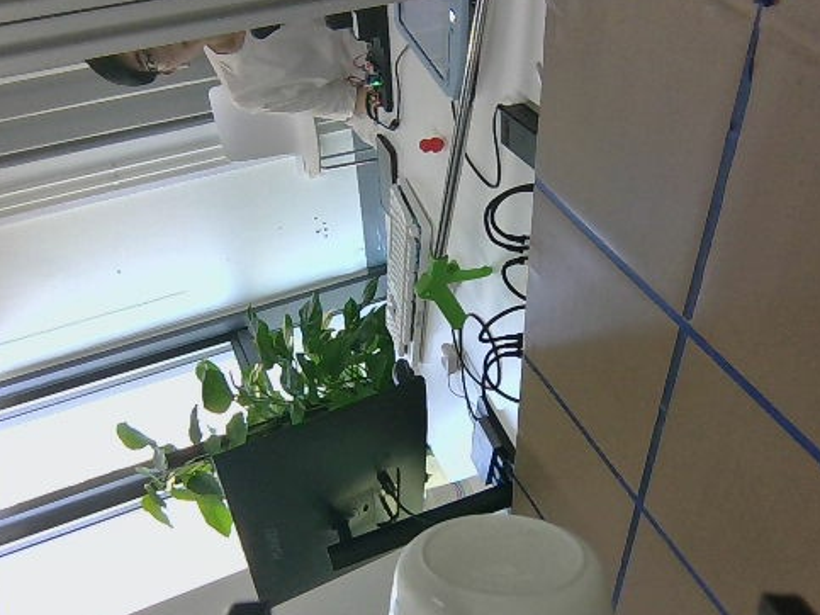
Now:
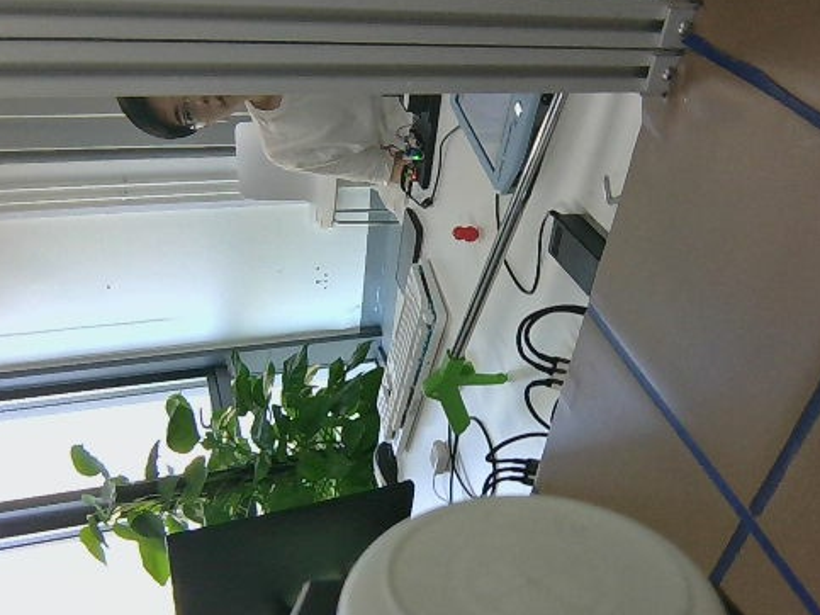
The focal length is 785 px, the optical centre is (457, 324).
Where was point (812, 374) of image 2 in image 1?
[706, 188]
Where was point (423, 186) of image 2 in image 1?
[387, 109]
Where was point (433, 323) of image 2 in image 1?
[420, 235]
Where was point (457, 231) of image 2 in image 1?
[423, 144]
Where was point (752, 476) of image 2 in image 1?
[680, 287]
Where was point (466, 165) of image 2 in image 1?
[420, 81]
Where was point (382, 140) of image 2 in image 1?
[344, 72]
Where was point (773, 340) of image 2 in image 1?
[675, 168]
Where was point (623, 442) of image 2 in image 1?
[584, 291]
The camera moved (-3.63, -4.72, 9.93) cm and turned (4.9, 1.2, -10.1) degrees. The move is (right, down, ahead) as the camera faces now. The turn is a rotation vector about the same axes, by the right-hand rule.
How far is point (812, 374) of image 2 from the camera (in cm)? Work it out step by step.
Match in image 1: (706, 188)
Lens distortion: small
Corrected for the turn = (706, 188) rotated by (-4.9, -1.2, 10.1) degrees = (700, 300)
Parallax in x = 700 - 812 = -112 px
Pixels from centre = 700 - 457 = 243 px
Depth = (focal length · move right - pixels from centre · move ahead) / parallax = (785 · (-3.63) - 243 · 9.93) / (-112) = (-2849.55 - 2412.99) / (-112) = -5262.54 / (-112) = 47.0 cm
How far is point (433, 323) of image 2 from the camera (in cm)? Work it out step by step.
Match in image 1: (420, 235)
Lens distortion: small
Corrected for the turn = (420, 235) rotated by (-4.9, -1.2, 10.1) degrees = (414, 296)
Parallax in y = 296 - 323 = -27 px
Pixels from centre = 296 - 324 = -28 px
Depth = (focal length · move down - pixels from centre · move ahead) / parallax = (785 · (-4.72) - (-28) · 9.93) / (-27) = (-3705.2 - (-278.04)) / (-27) = -3427.16 / (-27) = 126.9 cm
